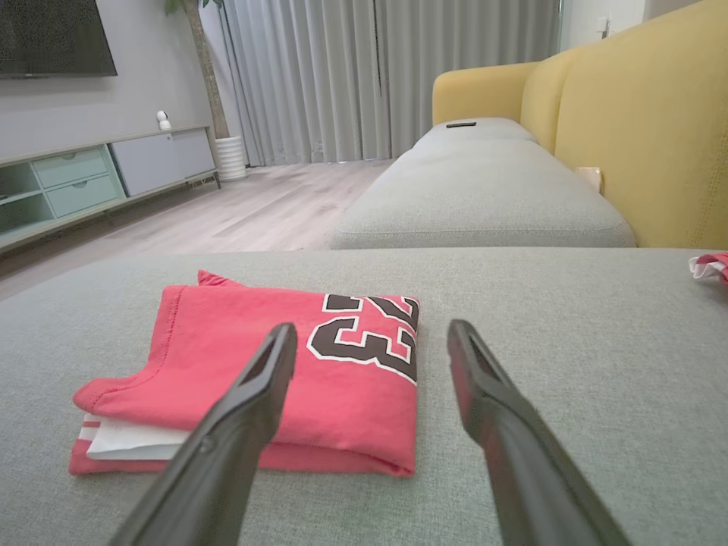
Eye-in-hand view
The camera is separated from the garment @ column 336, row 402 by 19.3 centimetres.
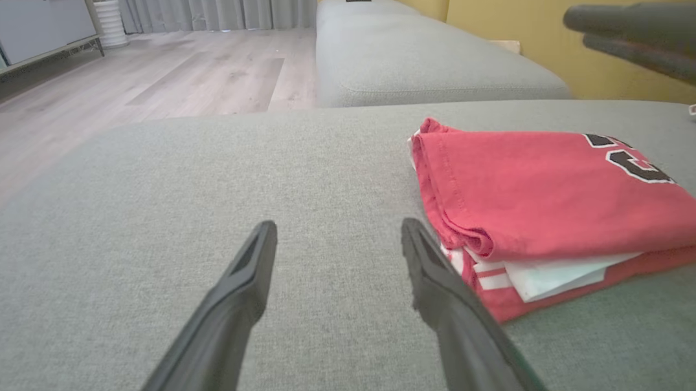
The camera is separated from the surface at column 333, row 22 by 134.1 centimetres.
